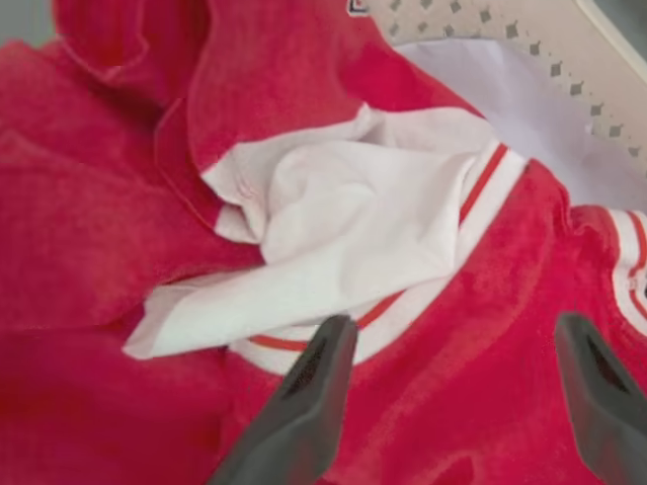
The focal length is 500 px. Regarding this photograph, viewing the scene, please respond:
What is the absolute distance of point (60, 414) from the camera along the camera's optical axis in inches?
7.30

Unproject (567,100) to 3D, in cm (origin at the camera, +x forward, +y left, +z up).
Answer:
(20.9, -10.8, 6.5)

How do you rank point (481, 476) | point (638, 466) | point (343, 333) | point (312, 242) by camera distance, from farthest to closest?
point (312, 242)
point (481, 476)
point (343, 333)
point (638, 466)

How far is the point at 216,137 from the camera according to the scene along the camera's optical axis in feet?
0.54

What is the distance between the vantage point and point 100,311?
0.555 feet

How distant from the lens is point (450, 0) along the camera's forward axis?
21.5 centimetres

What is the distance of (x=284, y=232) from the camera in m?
0.16

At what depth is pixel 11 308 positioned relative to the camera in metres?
0.15

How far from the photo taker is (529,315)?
5.90 inches

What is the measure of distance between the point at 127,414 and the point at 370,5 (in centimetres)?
19.0

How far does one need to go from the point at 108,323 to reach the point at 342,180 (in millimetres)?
96

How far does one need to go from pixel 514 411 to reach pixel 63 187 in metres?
0.14

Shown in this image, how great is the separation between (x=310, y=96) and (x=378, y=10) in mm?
80

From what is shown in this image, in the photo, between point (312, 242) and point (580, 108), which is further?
point (580, 108)

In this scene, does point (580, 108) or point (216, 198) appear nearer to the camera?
point (216, 198)

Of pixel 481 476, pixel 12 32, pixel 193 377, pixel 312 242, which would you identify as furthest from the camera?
pixel 12 32

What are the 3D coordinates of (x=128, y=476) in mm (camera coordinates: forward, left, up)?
(191, 70, -85)

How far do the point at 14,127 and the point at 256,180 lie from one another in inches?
2.47

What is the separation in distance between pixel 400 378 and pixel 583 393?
0.249 ft

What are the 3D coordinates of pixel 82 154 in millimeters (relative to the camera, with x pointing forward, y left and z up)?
(159, 65, 24)

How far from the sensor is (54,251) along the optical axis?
15.5 cm

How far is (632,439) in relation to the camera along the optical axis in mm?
63

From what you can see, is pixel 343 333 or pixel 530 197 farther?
pixel 530 197
